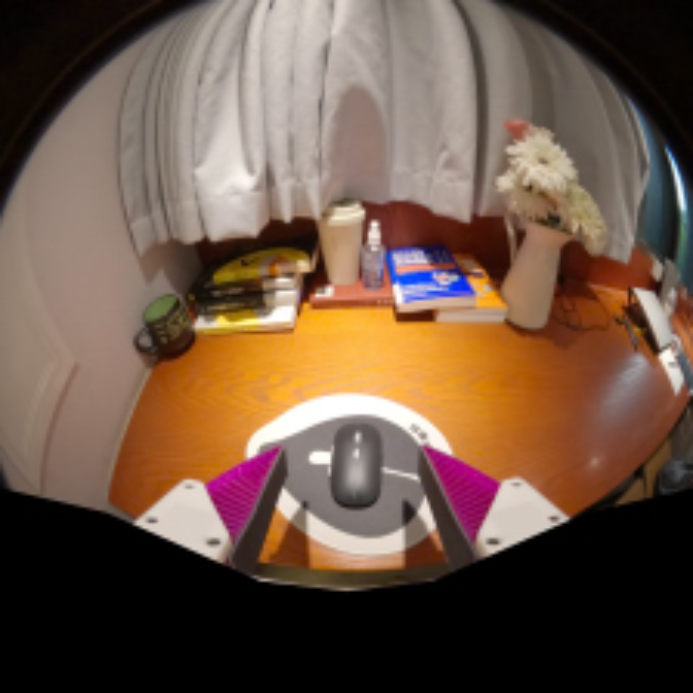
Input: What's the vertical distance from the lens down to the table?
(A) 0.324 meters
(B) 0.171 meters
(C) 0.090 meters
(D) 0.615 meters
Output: A
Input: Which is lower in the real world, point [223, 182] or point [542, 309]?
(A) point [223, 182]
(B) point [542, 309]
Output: B
